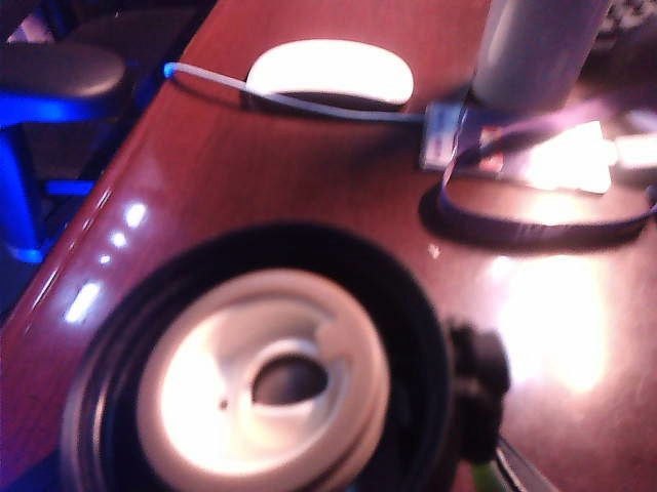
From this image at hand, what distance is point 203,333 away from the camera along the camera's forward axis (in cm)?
8.2

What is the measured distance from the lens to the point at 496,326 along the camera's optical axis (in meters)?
0.207

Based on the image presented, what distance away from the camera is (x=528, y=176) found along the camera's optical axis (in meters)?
0.268

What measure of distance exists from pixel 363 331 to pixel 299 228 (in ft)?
0.079

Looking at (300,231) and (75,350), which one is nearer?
(300,231)

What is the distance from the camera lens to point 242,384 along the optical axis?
0.260 feet

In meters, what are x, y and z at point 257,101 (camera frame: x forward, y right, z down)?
(0.318, -0.052, -0.097)

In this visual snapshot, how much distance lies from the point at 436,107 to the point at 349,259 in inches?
9.68

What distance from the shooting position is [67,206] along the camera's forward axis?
2.179 feet

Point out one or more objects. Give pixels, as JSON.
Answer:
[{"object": "black thermos bottle cap", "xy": [419, 410]}]

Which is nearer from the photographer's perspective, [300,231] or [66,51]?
[300,231]

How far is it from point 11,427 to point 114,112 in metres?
0.368

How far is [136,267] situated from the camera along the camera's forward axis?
22.5cm

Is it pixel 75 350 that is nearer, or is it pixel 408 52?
pixel 75 350

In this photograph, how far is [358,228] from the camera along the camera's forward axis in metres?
0.244

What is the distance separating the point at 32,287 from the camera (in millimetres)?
216

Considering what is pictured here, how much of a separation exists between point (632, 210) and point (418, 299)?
233mm

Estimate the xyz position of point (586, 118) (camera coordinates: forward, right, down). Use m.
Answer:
(0.292, 0.157, -0.079)
